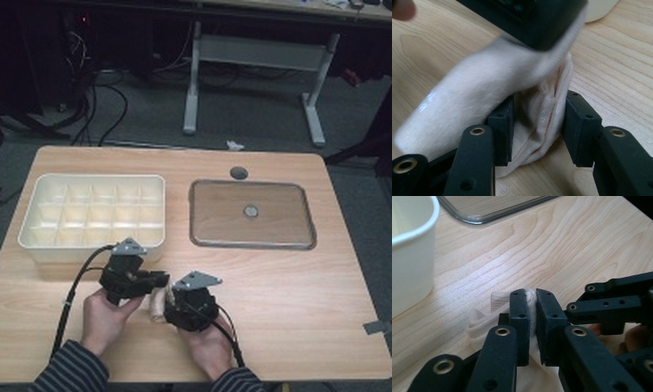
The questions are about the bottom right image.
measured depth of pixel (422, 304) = 138 mm
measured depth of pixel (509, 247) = 205 mm
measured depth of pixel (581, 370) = 54 mm
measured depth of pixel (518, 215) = 242 mm
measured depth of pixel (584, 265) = 240 mm
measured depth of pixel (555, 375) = 149 mm
